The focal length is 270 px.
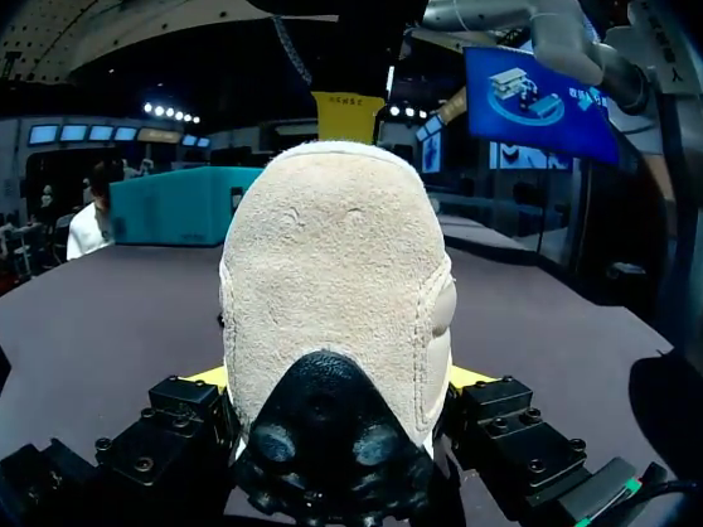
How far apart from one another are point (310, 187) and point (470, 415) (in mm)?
88

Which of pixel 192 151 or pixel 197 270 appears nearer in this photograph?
pixel 197 270

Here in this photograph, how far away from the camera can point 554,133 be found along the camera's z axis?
3.559 feet

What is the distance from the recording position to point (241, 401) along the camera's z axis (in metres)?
0.072

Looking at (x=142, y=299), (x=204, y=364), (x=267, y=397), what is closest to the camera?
(x=267, y=397)

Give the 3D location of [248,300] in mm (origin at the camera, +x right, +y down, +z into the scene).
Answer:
(-30, 11, 74)

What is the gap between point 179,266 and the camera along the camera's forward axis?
0.322 m

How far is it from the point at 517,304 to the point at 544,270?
191mm

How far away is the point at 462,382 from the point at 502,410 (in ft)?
0.075

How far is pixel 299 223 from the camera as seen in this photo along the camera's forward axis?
7.5cm

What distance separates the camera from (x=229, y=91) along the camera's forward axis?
424.5 cm

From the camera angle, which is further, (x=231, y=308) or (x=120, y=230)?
(x=120, y=230)

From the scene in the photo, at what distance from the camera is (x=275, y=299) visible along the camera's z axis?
7.4cm

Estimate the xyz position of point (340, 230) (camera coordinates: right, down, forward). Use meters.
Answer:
(-0.003, -0.009, 0.075)

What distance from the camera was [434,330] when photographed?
77 mm

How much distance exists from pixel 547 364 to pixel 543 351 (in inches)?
0.76

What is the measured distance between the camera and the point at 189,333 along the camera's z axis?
7.09 inches

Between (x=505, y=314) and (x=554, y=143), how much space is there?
1.555 metres

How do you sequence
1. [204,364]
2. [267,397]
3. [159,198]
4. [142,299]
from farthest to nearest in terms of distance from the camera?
[159,198], [142,299], [204,364], [267,397]

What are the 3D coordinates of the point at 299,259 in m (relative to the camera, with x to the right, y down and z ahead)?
(-0.015, -0.001, 0.075)

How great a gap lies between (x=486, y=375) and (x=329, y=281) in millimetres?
141

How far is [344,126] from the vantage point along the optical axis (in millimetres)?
97

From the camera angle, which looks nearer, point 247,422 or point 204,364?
point 247,422
